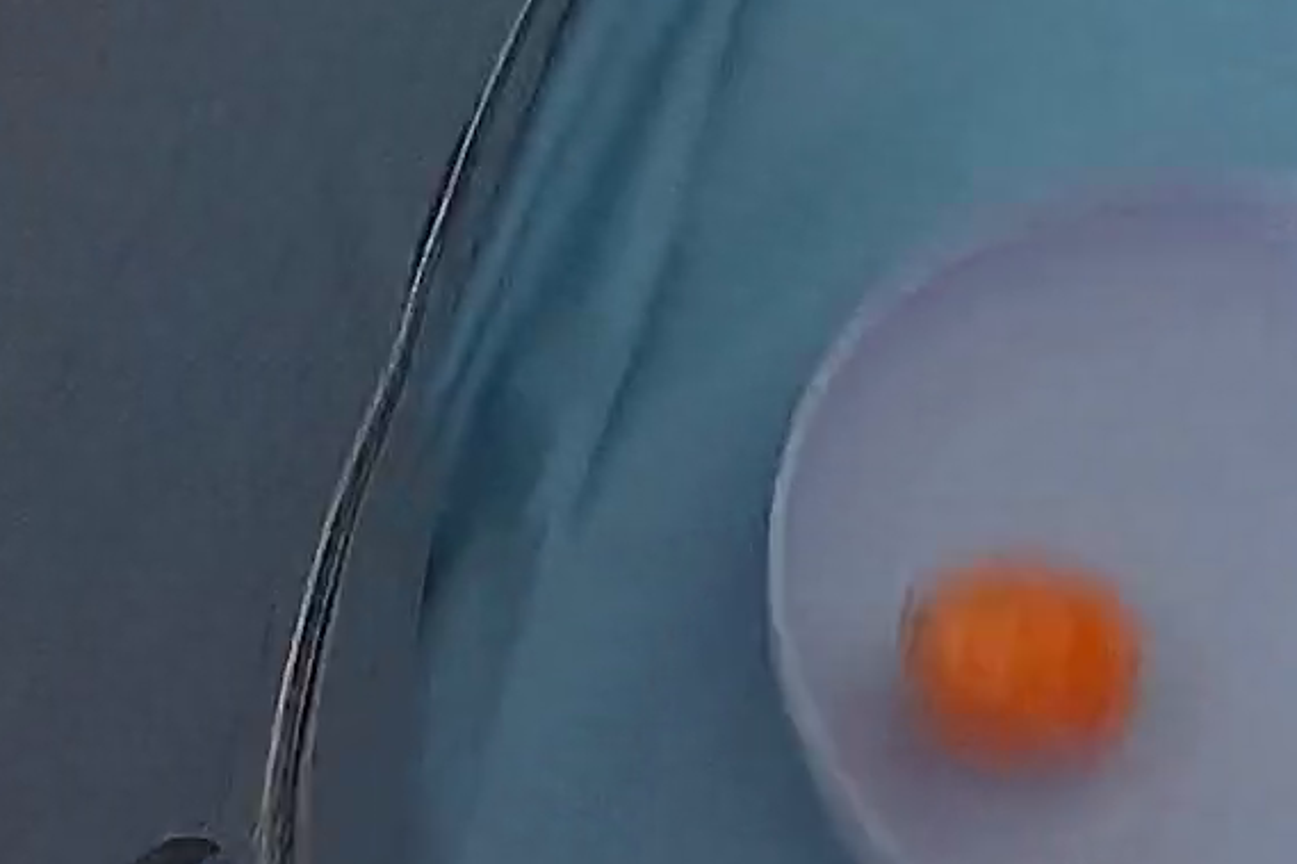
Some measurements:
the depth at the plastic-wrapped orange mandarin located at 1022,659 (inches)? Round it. 11 inches
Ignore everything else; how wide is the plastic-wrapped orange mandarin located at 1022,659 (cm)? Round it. 4 centimetres
